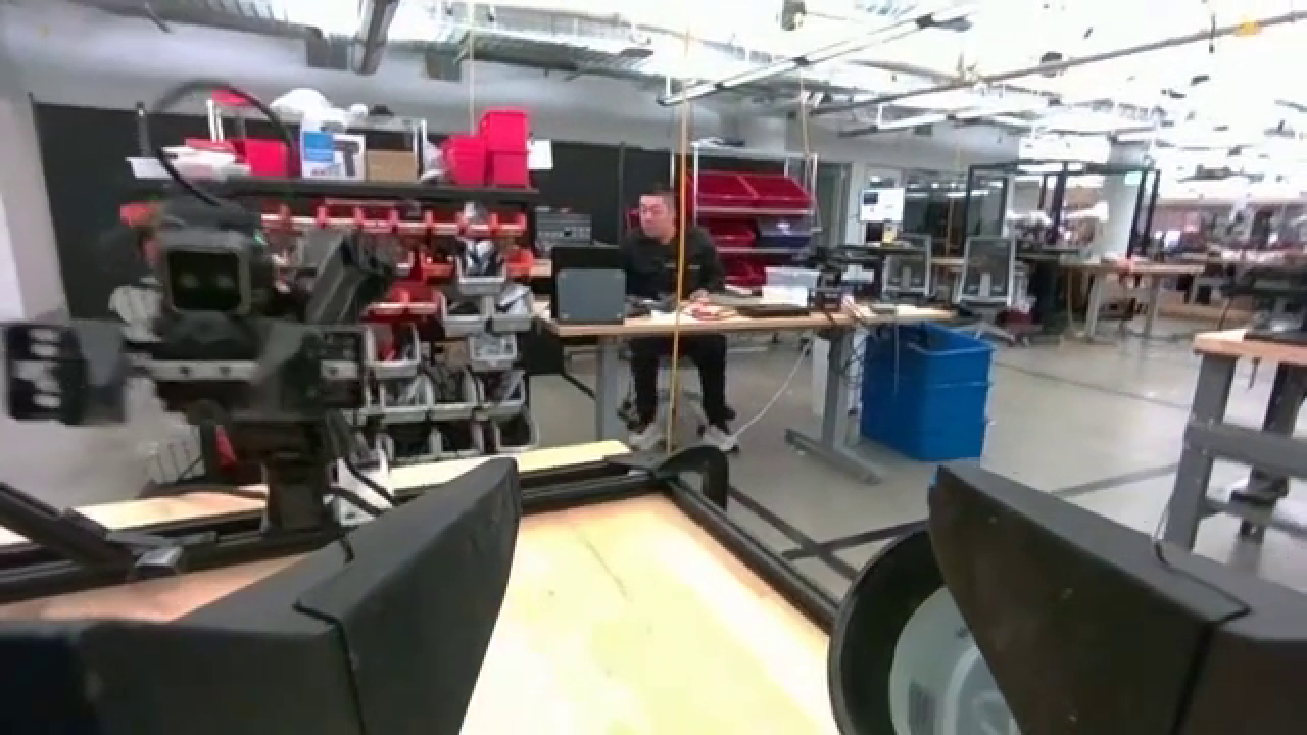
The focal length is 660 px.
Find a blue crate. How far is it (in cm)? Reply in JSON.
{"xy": [930, 399], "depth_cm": 297.8}
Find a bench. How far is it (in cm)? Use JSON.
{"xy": [756, 317], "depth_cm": 259.4}
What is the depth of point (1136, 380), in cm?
455.0
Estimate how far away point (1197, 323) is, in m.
5.14
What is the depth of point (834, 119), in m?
5.30
